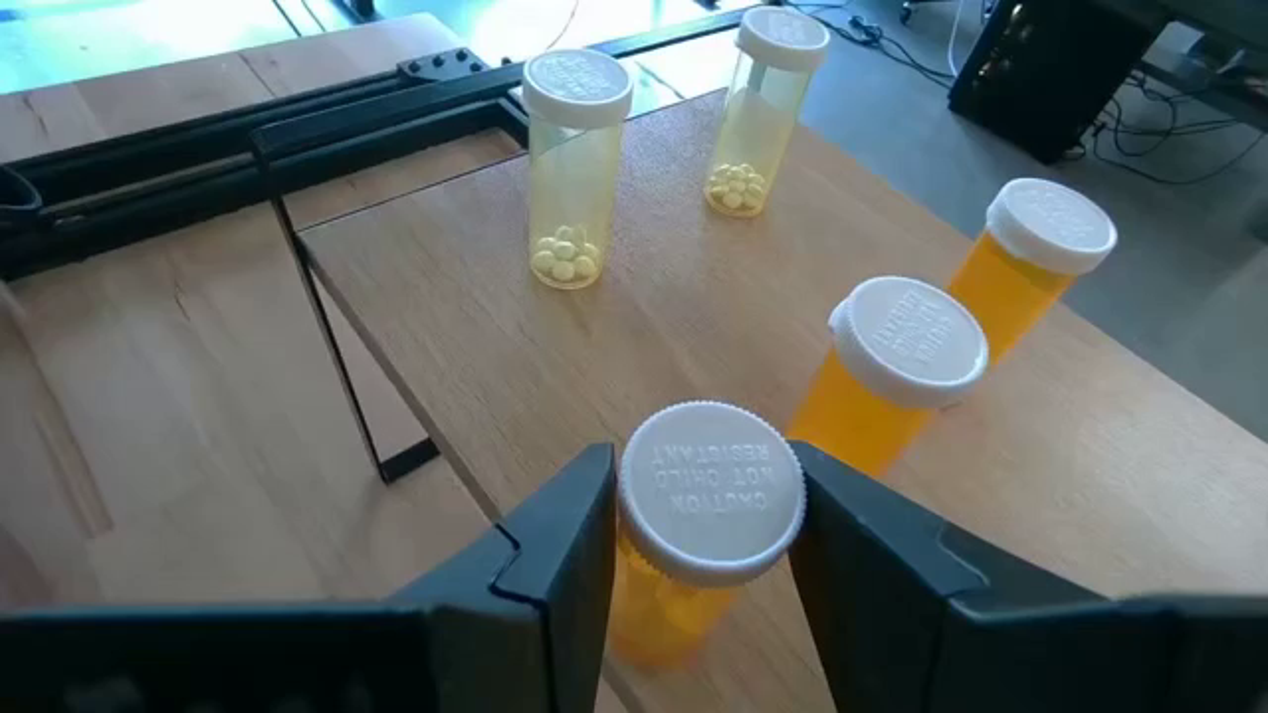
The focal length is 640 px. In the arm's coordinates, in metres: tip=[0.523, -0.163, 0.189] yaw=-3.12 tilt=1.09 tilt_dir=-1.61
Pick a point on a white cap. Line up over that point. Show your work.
White cap: at (710, 486)
Where the gripper would land: (708, 465)
Error right in the picture: about -0.003 m
Error up in the picture: about -0.013 m
Picture right, in the arm's axes = (cos(yaw), sin(yaw)) = (cos(-3.12), sin(-3.12)) = (-1.000, -0.022)
Picture up, in the arm's axes = (-sin(yaw), cos(yaw)) = (0.022, -1.000)
Move = error right * picture right + error up * picture up = -0.003 * (-1.000, -0.022) + (-0.013) * (0.022, -1.000) = (0.003, 0.013) m
Target = tip + move = (0.523, -0.163) + (0.003, 0.013) = (0.526, -0.150) m
Length of the move = sqrt(0.003^2 + 0.013^2) = 0.013 m
Lined up before the move (within 0.02 m)? 0.013 < 0.02, so yes
